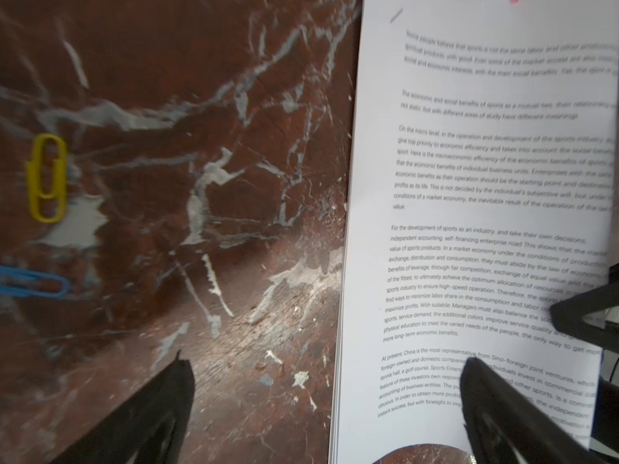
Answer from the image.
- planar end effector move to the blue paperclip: Left 10.4 cm; up 2.8 cm
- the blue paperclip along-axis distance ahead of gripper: 1.4 cm
